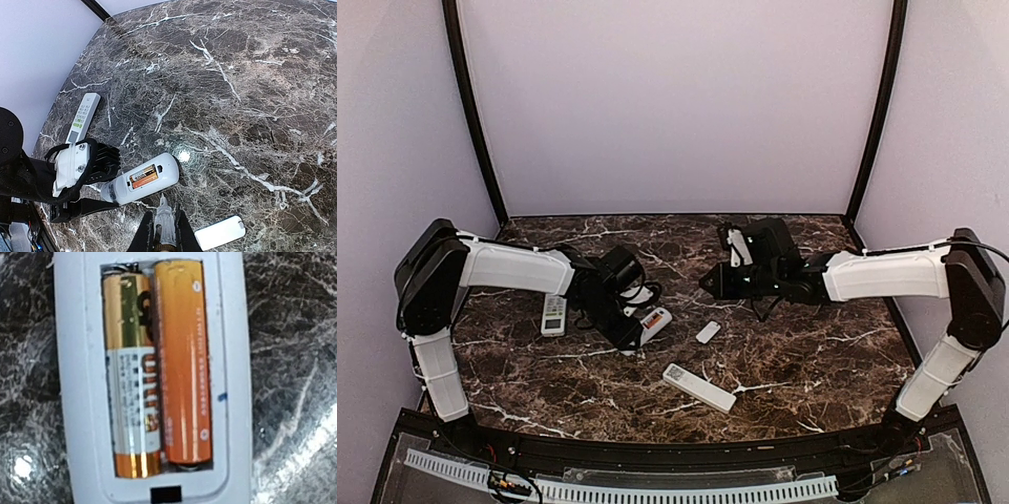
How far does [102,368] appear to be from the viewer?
69 millimetres

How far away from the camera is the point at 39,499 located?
0.088m

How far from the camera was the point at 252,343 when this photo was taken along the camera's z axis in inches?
3.65

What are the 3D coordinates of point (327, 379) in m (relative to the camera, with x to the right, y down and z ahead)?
(0.047, -0.001, 0.095)

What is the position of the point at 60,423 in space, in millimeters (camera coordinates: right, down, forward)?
(-29, 12, 88)

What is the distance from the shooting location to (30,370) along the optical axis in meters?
0.088

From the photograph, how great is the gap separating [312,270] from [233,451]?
6.0cm

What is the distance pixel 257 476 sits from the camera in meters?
0.093

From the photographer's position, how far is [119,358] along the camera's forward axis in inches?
2.69

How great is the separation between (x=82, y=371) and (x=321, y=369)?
0.220 feet

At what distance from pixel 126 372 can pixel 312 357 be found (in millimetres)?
56

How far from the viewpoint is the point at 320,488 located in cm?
9.5

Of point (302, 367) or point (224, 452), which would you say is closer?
point (224, 452)

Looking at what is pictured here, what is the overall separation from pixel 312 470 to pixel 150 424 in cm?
5.6

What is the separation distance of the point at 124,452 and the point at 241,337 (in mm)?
34

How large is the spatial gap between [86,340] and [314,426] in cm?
6.8

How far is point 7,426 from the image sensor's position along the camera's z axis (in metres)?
0.087

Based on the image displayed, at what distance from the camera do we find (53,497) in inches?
3.48

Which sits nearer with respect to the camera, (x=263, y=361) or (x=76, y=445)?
(x=76, y=445)

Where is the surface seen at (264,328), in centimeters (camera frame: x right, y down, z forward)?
(2.6, -1.4, 9.3)

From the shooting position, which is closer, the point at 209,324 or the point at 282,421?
the point at 209,324
